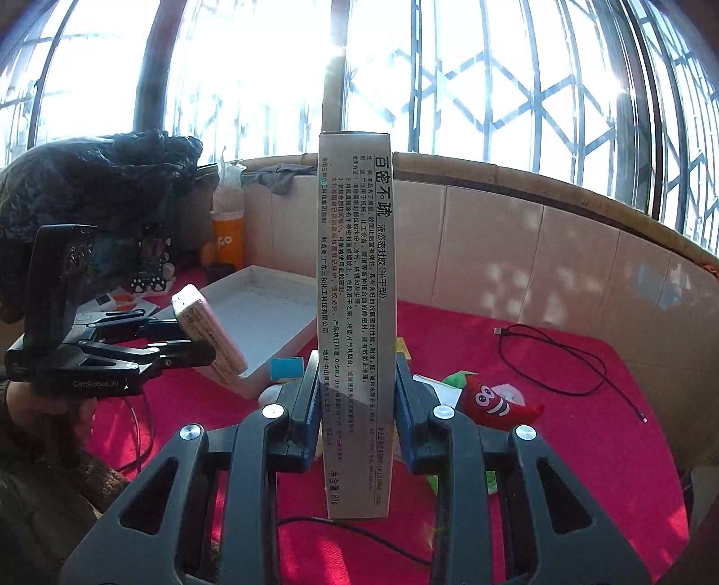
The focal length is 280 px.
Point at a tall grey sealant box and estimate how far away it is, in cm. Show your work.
Pixel: (357, 315)
Endpoints: (318, 326), (395, 324)
Span in the image = sqrt((395 - 318)**2 + (326 - 324)**2) = 77 px
Actual span ~ 2.6 cm
Distance = focal length * actual span / span in the image = 280 * 2.6 / 77 = 9.5 cm
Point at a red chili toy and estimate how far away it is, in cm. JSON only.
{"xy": [499, 403], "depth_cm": 23.1}
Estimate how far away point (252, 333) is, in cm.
44.4
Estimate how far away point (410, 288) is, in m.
0.578
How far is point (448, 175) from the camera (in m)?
0.503
